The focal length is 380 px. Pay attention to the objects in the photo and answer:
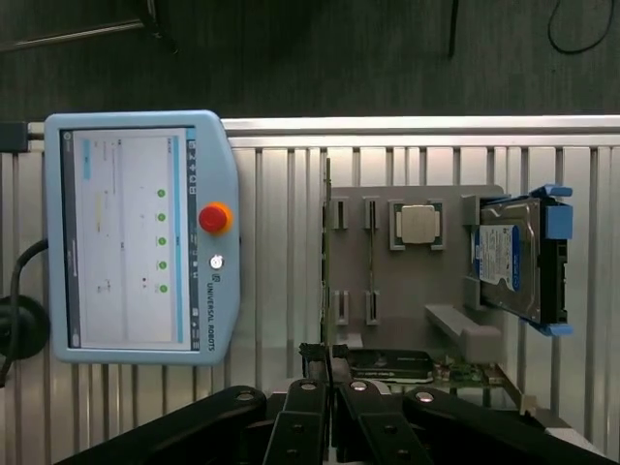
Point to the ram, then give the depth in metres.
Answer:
[392,364], 0.395 metres

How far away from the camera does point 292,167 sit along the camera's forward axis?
0.47 m

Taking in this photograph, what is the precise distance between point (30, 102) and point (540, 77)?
5.798 ft

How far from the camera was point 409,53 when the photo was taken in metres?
1.28

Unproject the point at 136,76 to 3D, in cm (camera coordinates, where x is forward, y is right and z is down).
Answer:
(132.0, -60.4, -56.2)

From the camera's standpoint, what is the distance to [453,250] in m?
0.45

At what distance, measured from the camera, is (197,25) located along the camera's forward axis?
4.302ft

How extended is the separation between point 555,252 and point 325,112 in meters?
1.09

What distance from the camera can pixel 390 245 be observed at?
0.44 m

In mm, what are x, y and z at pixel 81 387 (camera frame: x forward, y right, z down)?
(489, -294, 194)

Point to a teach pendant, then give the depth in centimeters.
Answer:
(140, 232), 44.8 centimeters

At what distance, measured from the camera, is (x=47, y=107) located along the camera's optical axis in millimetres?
1338

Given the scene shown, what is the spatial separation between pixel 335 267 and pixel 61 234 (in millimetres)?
328

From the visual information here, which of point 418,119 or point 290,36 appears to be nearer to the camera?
point 418,119

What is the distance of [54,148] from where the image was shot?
444 millimetres

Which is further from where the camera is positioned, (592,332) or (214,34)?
(214,34)

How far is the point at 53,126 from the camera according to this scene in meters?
0.44

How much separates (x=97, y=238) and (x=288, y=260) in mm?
229
